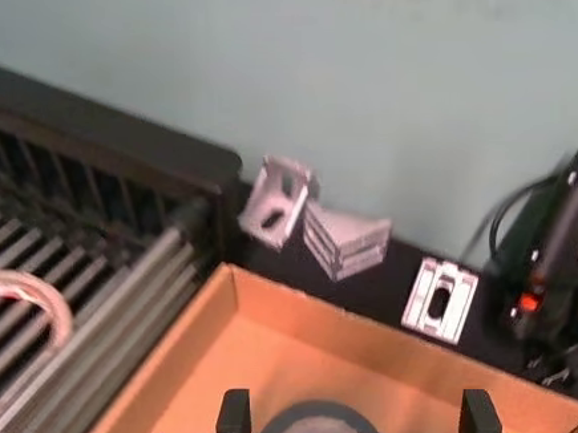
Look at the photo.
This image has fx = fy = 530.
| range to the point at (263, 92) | 34.7 centimeters |
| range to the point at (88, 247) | 32.1 centimeters |
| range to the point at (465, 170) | 30.6 centimeters |
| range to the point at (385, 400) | 26.5 centimeters |
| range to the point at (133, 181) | 27.5 centimeters |
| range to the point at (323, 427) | 23.3 centimeters |
